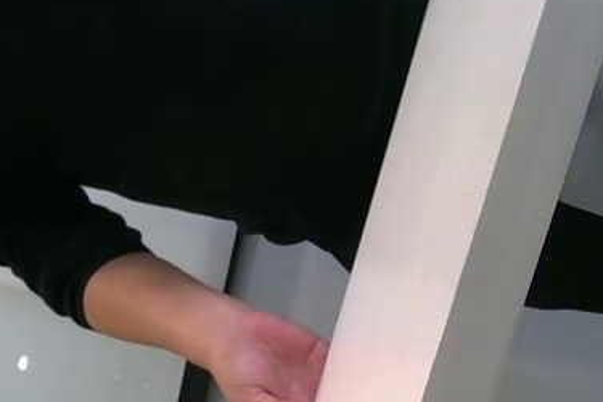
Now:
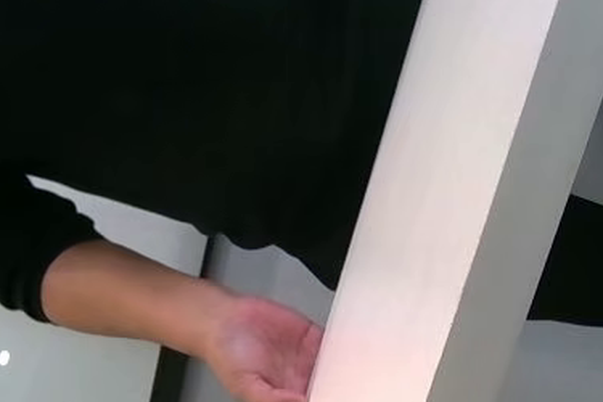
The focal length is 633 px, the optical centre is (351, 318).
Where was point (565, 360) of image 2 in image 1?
[579, 354]
